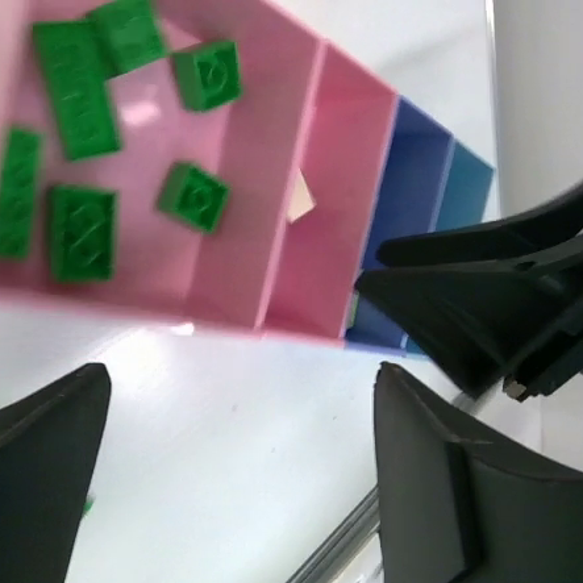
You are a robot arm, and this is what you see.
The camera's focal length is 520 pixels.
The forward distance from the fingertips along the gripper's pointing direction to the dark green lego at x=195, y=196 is seventeen centimetres.
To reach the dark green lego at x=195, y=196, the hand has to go left.
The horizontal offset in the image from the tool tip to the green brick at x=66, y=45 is eight centimetres left.
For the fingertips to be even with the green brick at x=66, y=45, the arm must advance seventeen centimetres.
